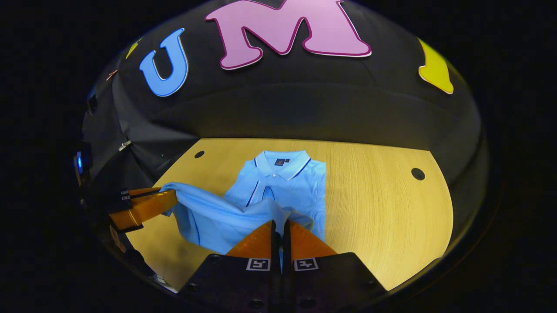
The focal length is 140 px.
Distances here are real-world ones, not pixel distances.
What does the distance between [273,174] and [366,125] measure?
1.063 feet

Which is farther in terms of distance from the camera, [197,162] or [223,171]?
[197,162]

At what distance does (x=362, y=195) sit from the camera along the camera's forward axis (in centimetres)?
27.8

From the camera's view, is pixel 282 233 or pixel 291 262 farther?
pixel 282 233

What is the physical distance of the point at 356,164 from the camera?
1.181ft

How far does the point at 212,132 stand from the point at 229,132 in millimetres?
103

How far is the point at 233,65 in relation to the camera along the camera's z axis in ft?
0.86

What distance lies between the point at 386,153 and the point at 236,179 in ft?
1.61

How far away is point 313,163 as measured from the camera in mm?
395

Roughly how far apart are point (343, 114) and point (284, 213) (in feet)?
1.11

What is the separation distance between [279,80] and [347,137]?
29.4 centimetres

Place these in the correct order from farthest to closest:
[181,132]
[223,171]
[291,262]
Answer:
[181,132] > [223,171] > [291,262]

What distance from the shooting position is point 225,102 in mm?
393

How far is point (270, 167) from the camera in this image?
0.41 m

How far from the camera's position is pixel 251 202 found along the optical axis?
320 mm

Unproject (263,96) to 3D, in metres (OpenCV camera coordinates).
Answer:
(-0.043, -0.202, 0.352)

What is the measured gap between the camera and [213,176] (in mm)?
433

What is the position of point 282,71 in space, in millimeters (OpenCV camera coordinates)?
(8, -240, 268)

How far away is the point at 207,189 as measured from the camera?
389mm

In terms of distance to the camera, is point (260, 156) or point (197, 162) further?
point (197, 162)

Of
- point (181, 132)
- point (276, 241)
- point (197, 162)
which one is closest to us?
point (276, 241)

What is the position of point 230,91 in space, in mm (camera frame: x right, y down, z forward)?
(-143, -230, 350)
